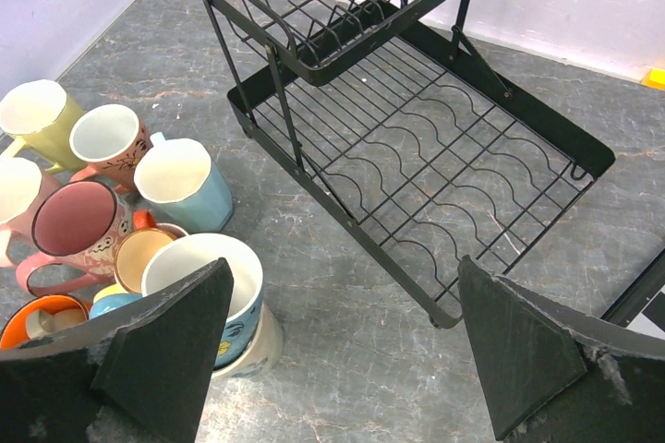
What is the projected distance from the fingertips to the orange cup @ 54,304 along the approach direction, in cm? No need to be exact.
=> The fingertips would draw level with the orange cup @ 54,304 after a forward move of 11 centimetres.
Find: distance between gripper tips and the pink cup @ 81,225. In cm, please. No need to be exact.
=> The gap between the jaw tips and the pink cup @ 81,225 is about 37 centimetres.
what sideways move puts the gripper in line with the orange cup @ 54,304, in cm? No need to be exact.
=> The left-right offset of the orange cup @ 54,304 with respect to the end effector is 30 centimetres left.
